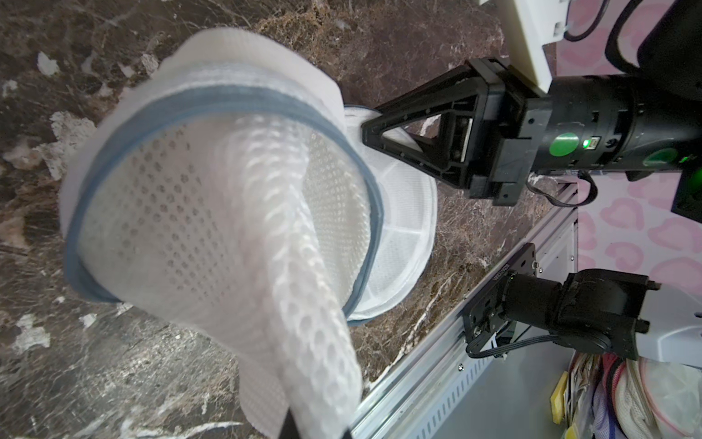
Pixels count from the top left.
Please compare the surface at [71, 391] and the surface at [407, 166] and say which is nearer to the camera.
the surface at [71, 391]

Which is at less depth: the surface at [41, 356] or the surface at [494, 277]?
the surface at [41, 356]

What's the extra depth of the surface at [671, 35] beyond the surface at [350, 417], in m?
about 0.125 m

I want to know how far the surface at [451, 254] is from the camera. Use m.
about 0.386 m

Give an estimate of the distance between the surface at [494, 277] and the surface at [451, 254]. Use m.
about 0.118 m

